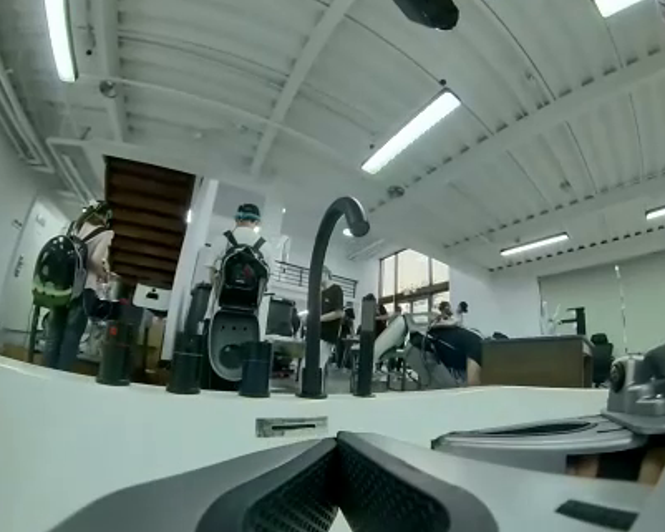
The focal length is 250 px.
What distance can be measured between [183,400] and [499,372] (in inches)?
47.58

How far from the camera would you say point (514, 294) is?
15.487ft

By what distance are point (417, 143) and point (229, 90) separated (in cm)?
192.8

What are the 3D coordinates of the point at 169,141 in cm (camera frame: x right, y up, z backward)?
(-190.8, 153.2, -261.5)

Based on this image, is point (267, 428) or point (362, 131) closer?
point (267, 428)

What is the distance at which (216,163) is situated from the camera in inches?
110.54

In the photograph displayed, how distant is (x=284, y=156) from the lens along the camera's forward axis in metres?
2.952

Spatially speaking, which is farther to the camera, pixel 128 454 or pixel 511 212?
pixel 511 212

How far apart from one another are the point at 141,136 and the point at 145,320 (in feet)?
7.193

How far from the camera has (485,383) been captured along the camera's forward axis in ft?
3.207

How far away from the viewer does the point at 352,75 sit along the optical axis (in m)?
1.925

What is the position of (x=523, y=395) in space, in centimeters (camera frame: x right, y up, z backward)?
(56.8, -36.4, -56.2)

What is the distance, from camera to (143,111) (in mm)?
2191

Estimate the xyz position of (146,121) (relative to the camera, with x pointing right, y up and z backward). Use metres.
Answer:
(-2.047, 1.680, -2.316)

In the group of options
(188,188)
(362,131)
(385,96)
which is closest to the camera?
(385,96)

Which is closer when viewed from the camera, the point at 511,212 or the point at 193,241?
the point at 193,241

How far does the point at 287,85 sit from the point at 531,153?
2.565 metres

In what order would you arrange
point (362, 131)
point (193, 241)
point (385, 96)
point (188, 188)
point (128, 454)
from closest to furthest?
point (128, 454) → point (385, 96) → point (362, 131) → point (193, 241) → point (188, 188)

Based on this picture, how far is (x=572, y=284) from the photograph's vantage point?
3.820m

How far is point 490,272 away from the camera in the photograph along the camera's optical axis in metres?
5.239

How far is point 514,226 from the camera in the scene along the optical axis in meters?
3.585

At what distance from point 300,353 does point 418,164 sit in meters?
2.566

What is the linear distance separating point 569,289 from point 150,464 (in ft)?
20.323
